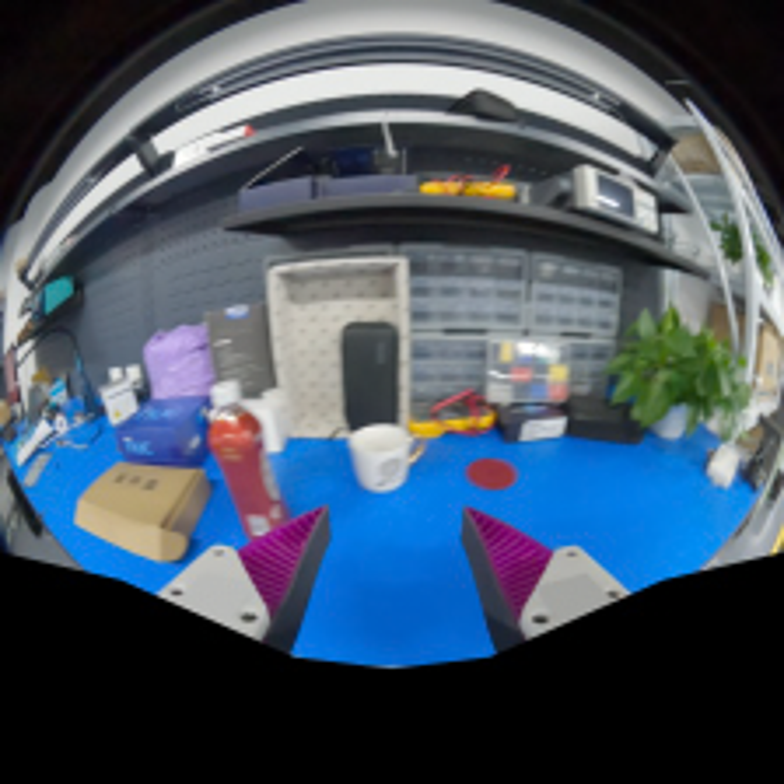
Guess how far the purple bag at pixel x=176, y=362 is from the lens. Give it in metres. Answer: 0.572 m
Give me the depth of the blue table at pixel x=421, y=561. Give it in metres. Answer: 0.336 m
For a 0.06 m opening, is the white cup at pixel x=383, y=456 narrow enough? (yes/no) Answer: No
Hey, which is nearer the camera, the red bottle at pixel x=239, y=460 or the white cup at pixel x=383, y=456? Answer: The red bottle
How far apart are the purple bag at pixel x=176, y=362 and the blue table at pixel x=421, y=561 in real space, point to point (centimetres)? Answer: 64.8 cm
